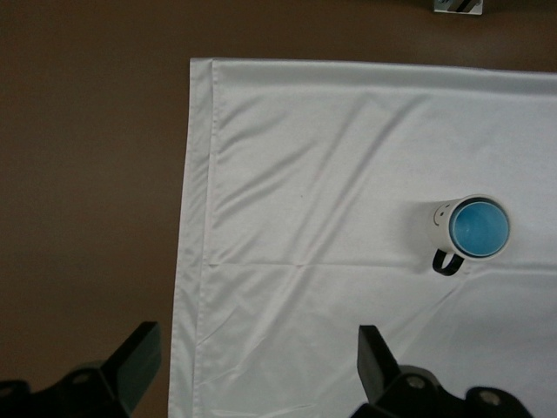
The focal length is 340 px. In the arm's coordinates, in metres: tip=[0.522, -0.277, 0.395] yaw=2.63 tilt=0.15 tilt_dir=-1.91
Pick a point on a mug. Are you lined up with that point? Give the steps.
Mug: at (468, 228)
Going straight down, the gripper lands at: (282, 263)
Offset right in the image ≈ 0.265 m
Offset up in the image ≈ 0.053 m
Image right, in the arm's axes = (cos(yaw), sin(yaw)) = (cos(2.63), sin(2.63)) = (-0.872, 0.490)
Image up, in the arm's axes = (-sin(yaw), cos(yaw)) = (-0.490, -0.872)
Move = offset right * image right + offset up * image up = 0.265 * (-0.872, 0.490) + 0.053 * (-0.490, -0.872) = (-0.257, 0.084) m
Goal = tip + move = (0.522, -0.277) + (-0.257, 0.084) = (0.265, -0.193) m
Length of the move = sqrt((-0.257)^2 + 0.084^2) = 0.270 m
Lined up (within 0.02 m)? 0.270 >= 0.02, so no
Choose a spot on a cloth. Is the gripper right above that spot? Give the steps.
Cloth: at (319, 163)
Going straight down, the gripper lands at: (282, 263)
Offset right in the image ≈ 0.066 m
Offset up in the image ≈ 0.167 m
Image right, in the arm's axes = (cos(yaw), sin(yaw)) = (cos(2.63), sin(2.63)) = (-0.872, 0.490)
Image up, in the arm's axes = (-sin(yaw), cos(yaw)) = (-0.490, -0.872)
Move = offset right * image right + offset up * image up = 0.066 * (-0.872, 0.490) + 0.167 * (-0.490, -0.872) = (-0.139, -0.113) m
Goal = tip + move = (0.522, -0.277) + (-0.139, -0.113) = (0.383, -0.390) m
Length of the move = sqrt((-0.139)^2 + (-0.113)^2) = 0.179 m
Lined up (within 0.02 m)? 0.179 >= 0.02, so no
